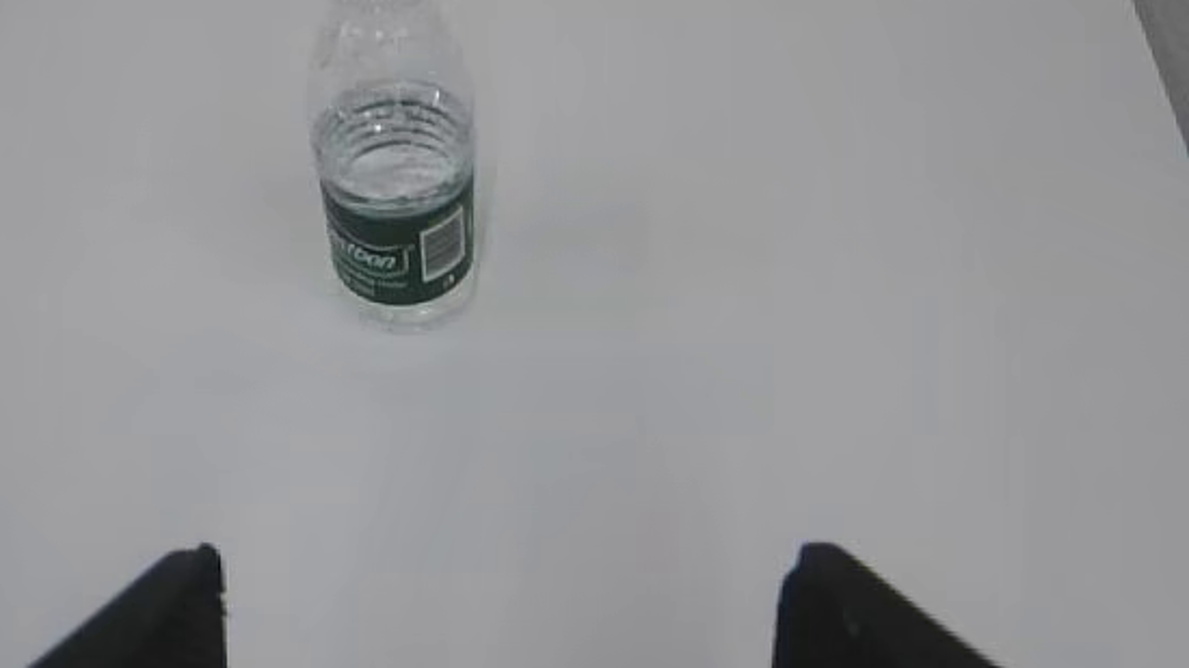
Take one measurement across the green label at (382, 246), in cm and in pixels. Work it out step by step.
True size ≈ 5.3 cm
Opposite edges: (333, 251), (471, 238)
Size in the image = √((471 - 333)² + (251 - 238)²) = 139 px
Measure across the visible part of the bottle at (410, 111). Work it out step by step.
True size ≈ 5.5 cm
Opposite edges: (310, 116), (472, 109)
Size in the image = √((472 - 310)² + (116 - 109)²) = 162 px
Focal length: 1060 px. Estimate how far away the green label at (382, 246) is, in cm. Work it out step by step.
Distance from the camera = focal length · true size / size in the image = 1060 · 5.3 / 139 = 40.4 cm
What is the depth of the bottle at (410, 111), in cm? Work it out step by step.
Distance from the camera = focal length · true size / size in the image = 1060 · 5.5 / 162 = 36.0 cm
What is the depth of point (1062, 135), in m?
0.504
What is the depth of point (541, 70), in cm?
52.8
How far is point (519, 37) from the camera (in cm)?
54.2
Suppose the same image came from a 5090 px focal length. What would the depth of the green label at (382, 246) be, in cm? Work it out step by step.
Distance from the camera = focal length · true size / size in the image = 5090 · 5.3 / 139 = 194.1 cm
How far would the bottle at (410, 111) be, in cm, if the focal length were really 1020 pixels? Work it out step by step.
Distance from the camera = focal length · true size / size in the image = 1020 · 5.5 / 162 = 34.6 cm
